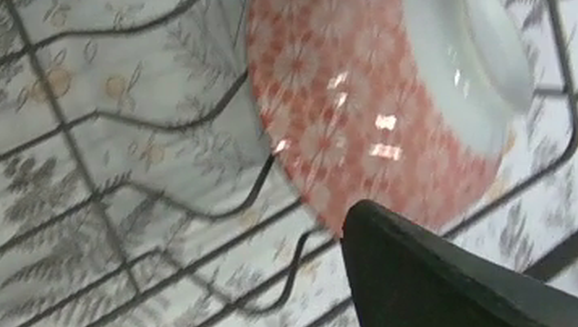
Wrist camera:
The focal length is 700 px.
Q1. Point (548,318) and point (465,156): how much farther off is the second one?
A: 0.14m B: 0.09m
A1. A

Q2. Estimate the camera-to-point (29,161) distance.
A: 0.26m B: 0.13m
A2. A

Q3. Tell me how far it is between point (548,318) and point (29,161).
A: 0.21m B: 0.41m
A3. A

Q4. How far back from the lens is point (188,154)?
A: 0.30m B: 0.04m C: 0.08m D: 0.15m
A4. A

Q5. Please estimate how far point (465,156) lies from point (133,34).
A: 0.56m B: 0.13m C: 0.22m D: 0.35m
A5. B

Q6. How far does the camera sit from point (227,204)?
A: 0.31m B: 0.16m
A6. A

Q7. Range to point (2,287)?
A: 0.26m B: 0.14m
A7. A

